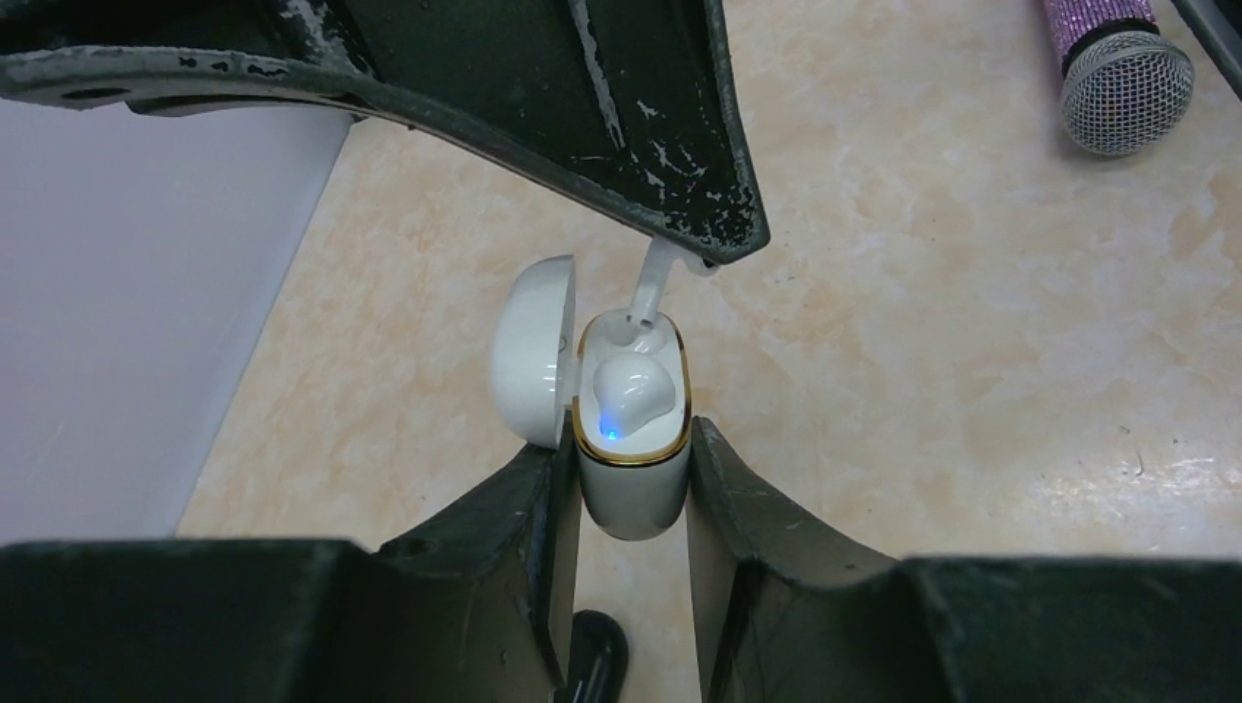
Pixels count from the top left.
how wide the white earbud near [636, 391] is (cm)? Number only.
1.4
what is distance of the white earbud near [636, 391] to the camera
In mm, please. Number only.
115
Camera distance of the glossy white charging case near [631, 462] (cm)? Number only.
11.3
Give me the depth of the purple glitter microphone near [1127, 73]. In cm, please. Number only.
28.5
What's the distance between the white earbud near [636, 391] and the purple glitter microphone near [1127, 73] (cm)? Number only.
31.2
